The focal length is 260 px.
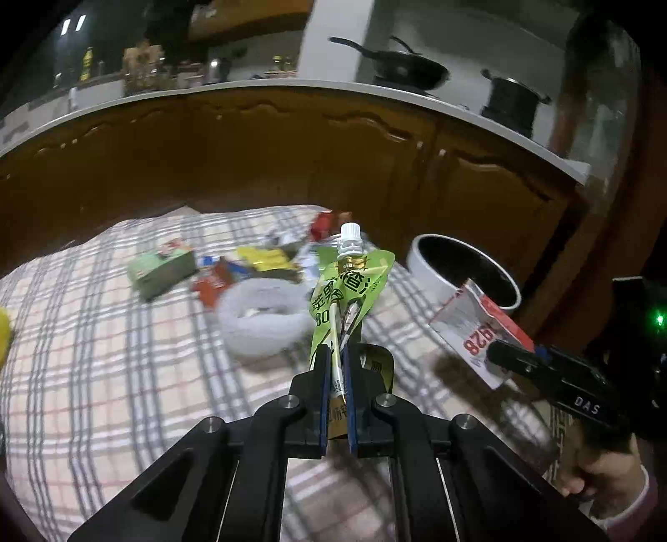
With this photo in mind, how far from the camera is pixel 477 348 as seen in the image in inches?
6.56

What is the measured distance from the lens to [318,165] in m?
0.843

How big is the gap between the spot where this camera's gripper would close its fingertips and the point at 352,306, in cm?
2.3

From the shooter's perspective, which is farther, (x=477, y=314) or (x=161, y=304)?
(x=161, y=304)

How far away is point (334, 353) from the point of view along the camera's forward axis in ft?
0.373

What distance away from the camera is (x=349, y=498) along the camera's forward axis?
129 millimetres

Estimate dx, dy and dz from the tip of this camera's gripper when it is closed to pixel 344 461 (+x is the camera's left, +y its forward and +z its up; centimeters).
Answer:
(-0.6, 2.3, -9.4)

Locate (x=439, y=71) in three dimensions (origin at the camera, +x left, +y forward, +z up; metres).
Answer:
(-0.372, 0.661, 0.750)

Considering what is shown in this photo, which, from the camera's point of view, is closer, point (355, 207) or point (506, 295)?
point (506, 295)

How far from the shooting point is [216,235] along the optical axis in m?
0.374

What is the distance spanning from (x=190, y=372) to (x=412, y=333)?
0.740 ft

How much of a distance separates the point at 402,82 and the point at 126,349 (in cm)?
108.9

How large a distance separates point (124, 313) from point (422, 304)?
35.7 cm

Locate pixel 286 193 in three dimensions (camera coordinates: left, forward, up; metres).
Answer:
(0.196, 0.968, 0.335)

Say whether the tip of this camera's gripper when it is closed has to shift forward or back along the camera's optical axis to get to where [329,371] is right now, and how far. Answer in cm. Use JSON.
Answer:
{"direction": "back", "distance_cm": 3.1}

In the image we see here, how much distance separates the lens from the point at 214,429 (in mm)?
61

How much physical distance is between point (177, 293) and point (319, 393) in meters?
0.267

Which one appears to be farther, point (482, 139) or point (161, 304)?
point (482, 139)

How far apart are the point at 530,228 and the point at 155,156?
1.505 m

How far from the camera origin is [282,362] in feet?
0.734

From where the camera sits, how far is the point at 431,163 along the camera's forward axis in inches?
25.79

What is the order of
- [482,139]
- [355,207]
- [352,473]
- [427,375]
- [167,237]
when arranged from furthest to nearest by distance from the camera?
[355,207]
[482,139]
[167,237]
[427,375]
[352,473]

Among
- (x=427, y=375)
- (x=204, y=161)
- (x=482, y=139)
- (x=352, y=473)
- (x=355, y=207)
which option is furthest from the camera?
(x=204, y=161)

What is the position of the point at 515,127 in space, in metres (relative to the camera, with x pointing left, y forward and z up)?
(-0.589, 0.601, 0.500)

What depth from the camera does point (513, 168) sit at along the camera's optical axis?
1.726ft

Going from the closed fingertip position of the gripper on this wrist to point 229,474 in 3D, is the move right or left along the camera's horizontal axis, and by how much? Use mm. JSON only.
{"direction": "left", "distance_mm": 30}

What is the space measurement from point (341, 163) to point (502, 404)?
2.606 ft
